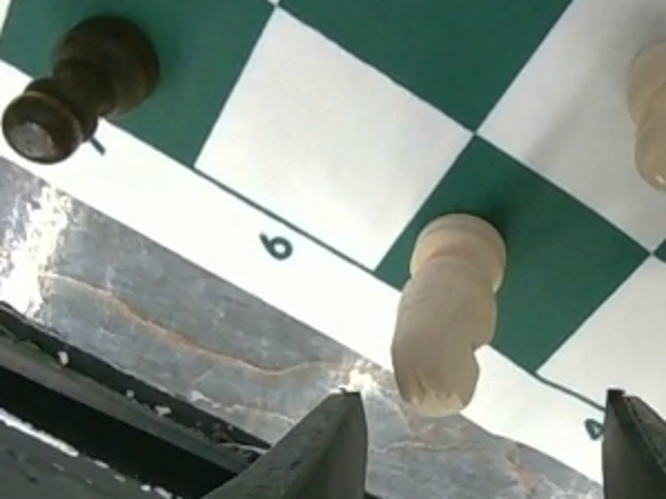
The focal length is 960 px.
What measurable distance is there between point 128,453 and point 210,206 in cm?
8.3

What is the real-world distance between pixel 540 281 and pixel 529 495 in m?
0.062

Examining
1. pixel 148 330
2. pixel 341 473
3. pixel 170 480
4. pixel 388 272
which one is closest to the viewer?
pixel 341 473

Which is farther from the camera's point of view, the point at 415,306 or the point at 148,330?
the point at 148,330

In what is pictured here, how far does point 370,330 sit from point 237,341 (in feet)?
0.098

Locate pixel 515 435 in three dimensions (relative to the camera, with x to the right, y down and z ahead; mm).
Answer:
(38, 39, 196)

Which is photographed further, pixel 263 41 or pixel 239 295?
pixel 239 295

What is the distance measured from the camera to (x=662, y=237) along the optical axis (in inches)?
6.26

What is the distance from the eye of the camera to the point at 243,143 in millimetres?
172

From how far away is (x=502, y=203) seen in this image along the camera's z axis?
0.164 meters

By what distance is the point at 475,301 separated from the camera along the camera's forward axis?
0.155m

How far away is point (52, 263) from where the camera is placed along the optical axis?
20.3 centimetres

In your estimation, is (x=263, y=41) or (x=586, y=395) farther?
(x=586, y=395)

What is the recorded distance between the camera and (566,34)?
14.4 centimetres

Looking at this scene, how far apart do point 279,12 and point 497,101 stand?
0.121ft

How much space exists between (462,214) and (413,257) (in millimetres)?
11

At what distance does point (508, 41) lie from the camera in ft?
0.482

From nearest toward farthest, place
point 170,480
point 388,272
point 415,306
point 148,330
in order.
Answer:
point 415,306, point 388,272, point 148,330, point 170,480

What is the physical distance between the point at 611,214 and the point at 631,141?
0.015 meters

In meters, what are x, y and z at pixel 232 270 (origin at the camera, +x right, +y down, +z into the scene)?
(-0.018, 0.004, 0.189)

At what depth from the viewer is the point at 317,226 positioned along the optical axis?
0.583 ft

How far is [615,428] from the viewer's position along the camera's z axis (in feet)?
0.399

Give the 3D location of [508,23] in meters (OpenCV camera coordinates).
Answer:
(0.027, -0.034, 0.145)
